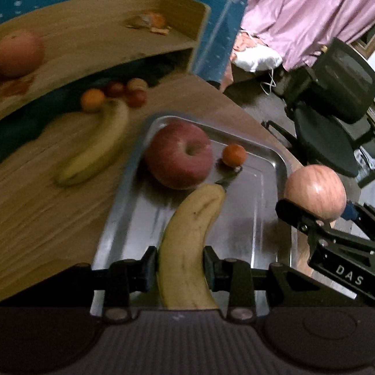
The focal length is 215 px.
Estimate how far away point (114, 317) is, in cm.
5.6
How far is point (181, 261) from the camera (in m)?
0.137
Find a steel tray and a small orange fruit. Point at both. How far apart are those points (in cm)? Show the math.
Steel tray: at (264, 231), depth ≈ 23.7 cm
Small orange fruit: at (234, 155), depth ≈ 24.5 cm
Offset across the image ≈ 9.7 cm
Depth offset = 24.5 - 23.7 = 0.8 cm
Distance = √(offset across the image² + depth offset²) = √(9.7² + 0.8²) = 9.7 cm
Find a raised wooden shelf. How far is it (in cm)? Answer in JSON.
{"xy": [85, 38], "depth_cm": 23.0}
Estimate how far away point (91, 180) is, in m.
0.217
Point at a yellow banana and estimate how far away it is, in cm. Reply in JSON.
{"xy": [189, 245], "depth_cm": 14.5}
